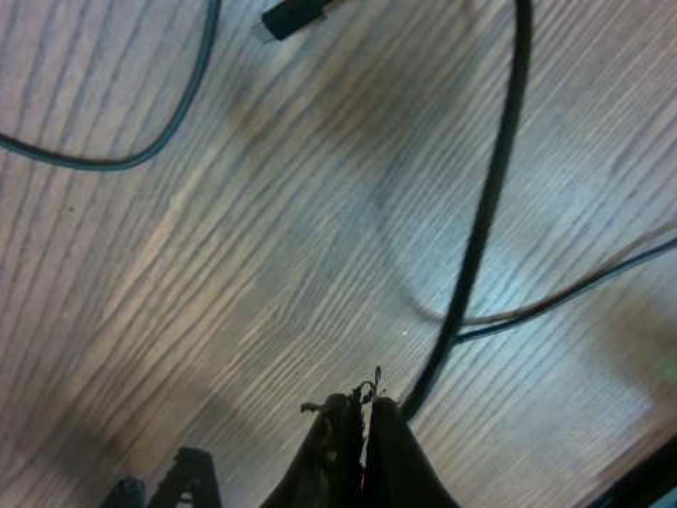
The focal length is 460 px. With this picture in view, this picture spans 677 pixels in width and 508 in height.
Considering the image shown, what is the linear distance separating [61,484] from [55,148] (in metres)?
0.219

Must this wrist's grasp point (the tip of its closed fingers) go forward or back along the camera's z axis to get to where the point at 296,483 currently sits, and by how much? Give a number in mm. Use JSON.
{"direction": "back", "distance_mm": 34}

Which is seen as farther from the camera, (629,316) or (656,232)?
(629,316)

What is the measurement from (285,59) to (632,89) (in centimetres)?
16.1

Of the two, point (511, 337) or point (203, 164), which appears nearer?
point (203, 164)

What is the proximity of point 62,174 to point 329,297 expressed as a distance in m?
0.138

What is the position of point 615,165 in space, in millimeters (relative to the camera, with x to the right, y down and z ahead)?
(140, -45, 220)

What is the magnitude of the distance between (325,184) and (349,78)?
0.049 meters

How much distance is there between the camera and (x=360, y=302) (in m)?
0.251

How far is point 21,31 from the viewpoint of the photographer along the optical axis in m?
0.189

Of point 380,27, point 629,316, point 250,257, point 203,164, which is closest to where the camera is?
point 380,27

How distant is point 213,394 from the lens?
0.900ft

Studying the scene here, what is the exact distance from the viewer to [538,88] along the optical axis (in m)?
0.203

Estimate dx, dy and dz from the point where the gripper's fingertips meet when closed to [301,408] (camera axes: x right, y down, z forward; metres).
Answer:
(-0.029, 0.060, 0.187)

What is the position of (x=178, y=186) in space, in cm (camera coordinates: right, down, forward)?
(-7.4, -3.1, 21.8)

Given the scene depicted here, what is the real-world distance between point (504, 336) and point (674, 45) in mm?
169

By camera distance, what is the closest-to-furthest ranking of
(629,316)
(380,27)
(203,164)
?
(380,27), (203,164), (629,316)

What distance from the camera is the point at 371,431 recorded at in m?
0.077

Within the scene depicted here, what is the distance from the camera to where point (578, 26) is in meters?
0.192

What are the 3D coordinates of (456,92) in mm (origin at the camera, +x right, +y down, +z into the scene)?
(53, -73, 203)

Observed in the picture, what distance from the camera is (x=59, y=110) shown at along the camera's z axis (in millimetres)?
202

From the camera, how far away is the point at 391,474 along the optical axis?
2.43 inches

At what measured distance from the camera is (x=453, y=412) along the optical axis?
0.952 ft

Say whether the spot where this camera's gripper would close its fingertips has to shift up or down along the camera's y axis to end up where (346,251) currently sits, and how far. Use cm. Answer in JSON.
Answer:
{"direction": "up", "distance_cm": 3.5}

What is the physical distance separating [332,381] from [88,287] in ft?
0.461

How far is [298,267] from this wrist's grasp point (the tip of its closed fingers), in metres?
0.150

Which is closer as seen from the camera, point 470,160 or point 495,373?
point 470,160
